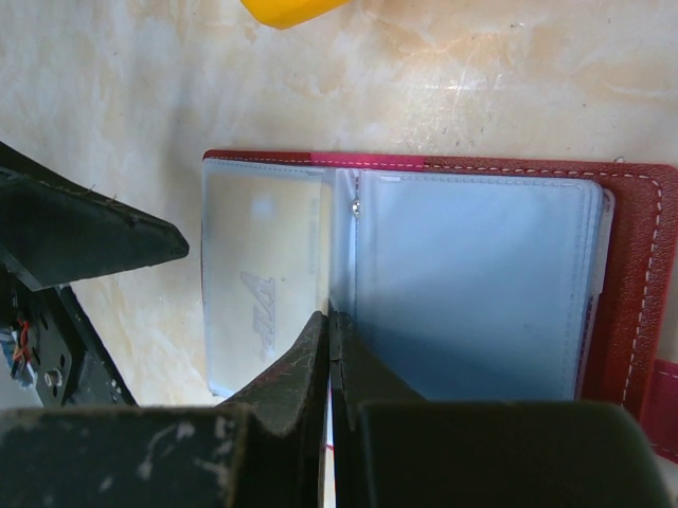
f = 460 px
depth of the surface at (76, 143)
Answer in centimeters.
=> 26.9 cm.
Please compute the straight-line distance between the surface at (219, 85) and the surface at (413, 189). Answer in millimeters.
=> 99 mm.
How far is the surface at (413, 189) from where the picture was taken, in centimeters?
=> 12.1 cm.
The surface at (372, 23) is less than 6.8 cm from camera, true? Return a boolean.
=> False
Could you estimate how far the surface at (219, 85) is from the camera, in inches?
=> 7.0 in.
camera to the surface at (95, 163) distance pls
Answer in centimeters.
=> 25.7 cm.
